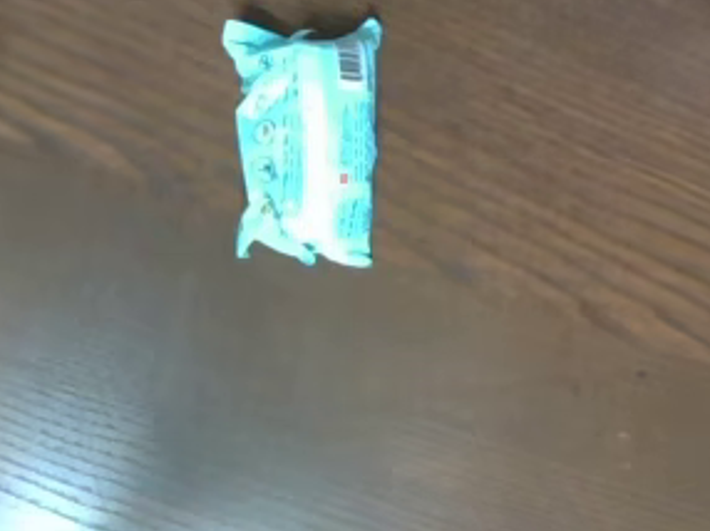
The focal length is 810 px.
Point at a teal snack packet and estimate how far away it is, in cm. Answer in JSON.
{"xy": [309, 80], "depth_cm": 38.4}
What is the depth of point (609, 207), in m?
0.444
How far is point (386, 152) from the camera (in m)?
0.430
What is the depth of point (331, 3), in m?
0.424
